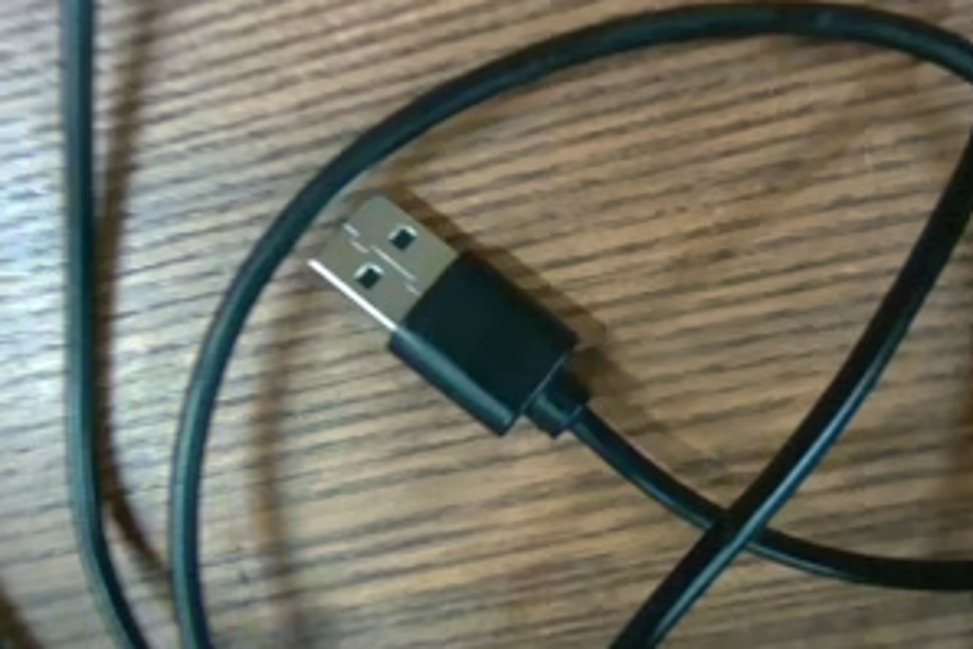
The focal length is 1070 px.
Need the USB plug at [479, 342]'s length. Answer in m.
Approximately 0.036 meters

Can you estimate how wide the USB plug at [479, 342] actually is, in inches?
Approximately 0.6 inches

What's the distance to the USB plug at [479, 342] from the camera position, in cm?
Approximately 12.1 centimeters

